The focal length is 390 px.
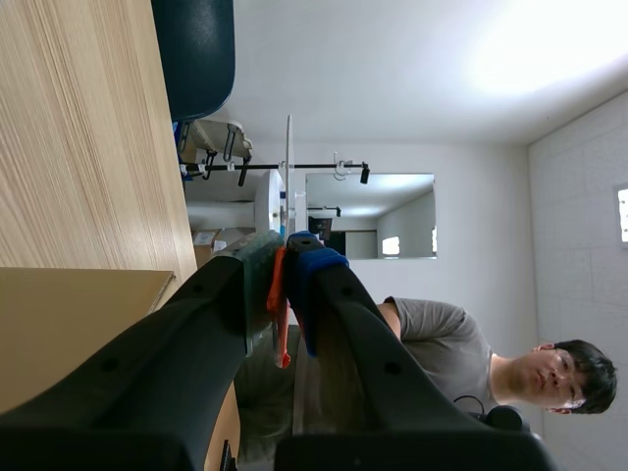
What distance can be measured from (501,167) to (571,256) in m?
0.732

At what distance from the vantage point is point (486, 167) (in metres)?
2.592

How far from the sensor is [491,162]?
8.508ft

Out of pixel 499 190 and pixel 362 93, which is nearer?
pixel 362 93

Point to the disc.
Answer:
(289,162)

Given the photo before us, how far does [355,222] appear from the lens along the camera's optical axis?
9.236 ft

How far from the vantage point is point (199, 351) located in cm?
8.0

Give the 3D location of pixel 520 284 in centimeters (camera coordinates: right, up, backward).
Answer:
(135.0, -34.3, -256.3)

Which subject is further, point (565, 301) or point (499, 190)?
point (499, 190)

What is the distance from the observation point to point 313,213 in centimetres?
279.8

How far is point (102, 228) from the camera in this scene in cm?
33.0

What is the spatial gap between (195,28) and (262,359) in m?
0.878

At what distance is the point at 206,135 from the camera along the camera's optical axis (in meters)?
2.148

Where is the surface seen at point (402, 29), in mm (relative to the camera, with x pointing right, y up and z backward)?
(304, 747, -1398)

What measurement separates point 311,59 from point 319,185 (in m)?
1.150

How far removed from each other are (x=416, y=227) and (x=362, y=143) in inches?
27.65

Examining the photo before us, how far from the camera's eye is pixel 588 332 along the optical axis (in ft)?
6.926

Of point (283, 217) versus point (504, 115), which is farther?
point (283, 217)
